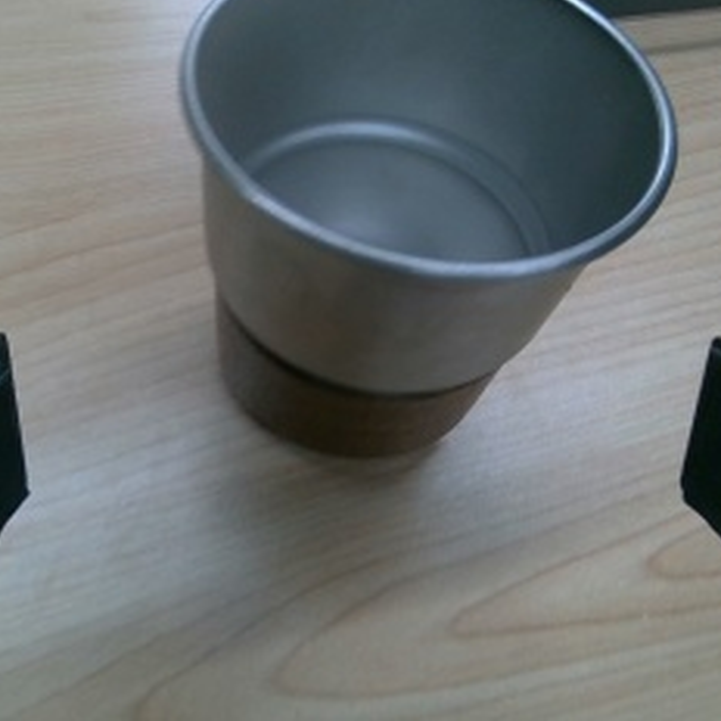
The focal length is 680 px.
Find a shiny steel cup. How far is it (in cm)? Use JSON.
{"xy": [430, 122], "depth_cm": 14.9}
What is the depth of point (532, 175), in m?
0.141
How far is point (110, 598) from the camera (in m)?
0.144
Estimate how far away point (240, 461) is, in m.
0.161
